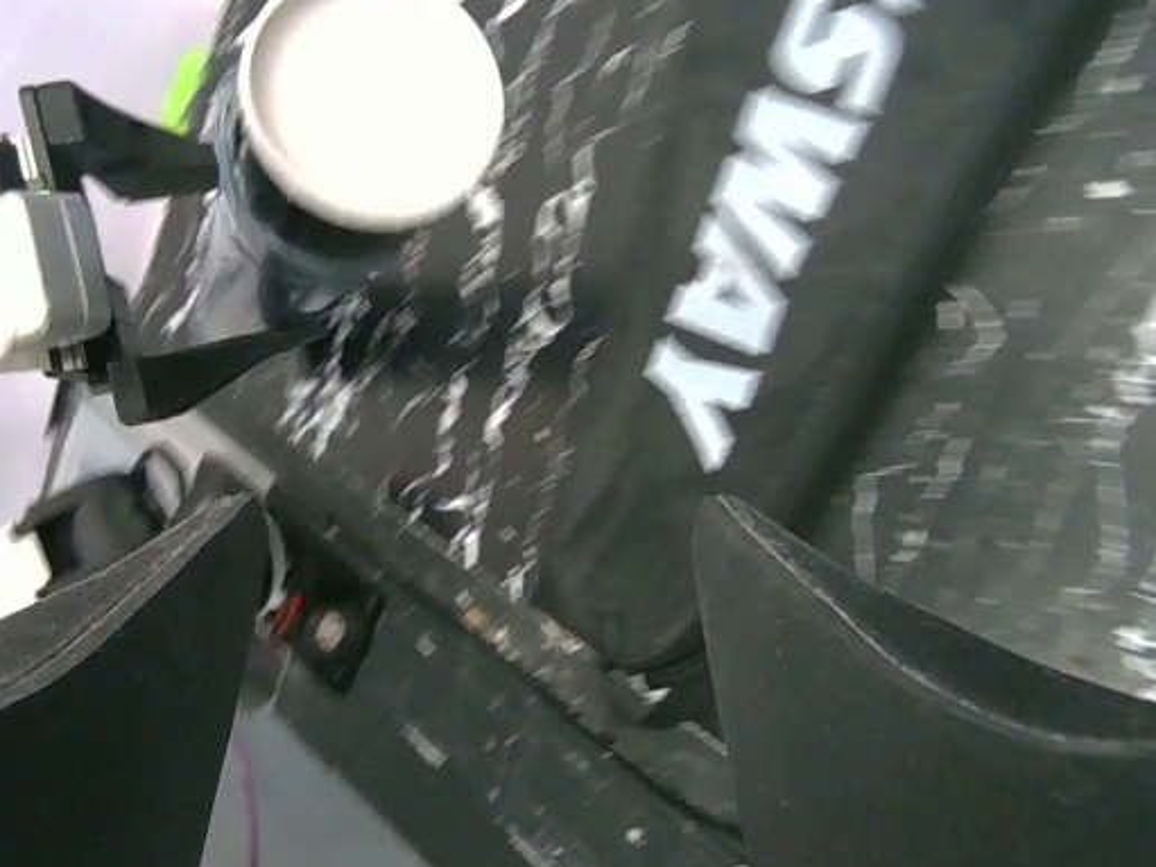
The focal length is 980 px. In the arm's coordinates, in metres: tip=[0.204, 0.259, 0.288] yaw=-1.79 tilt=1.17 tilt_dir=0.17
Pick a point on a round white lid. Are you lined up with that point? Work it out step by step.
Round white lid: pixel (369, 73)
Where the gripper would land if it went straight down: (991, 535)
Gap right in the picture ≈ -0.076 m
Gap up in the picture ≈ 0.114 m
Picture right, in the arm's axes = (cos(yaw), sin(yaw)) = (cos(-1.79), sin(-1.79)) = (-0.217, -0.976)
Picture up, in the arm's axes = (-sin(yaw), cos(yaw)) = (0.976, -0.217)
Move = gap right × picture right + gap up × picture up = -0.076 × (-0.217, -0.976) + 0.114 × (0.976, -0.217) = (0.128, 0.049) m
New position = tip + move = (0.204, 0.259) + (0.128, 0.049) = (0.332, 0.308) m
Length of the move = √(0.128² + 0.049²) = 0.137 m
Lined up (within 0.02 m)? 0.137 ≥ 0.02, so no
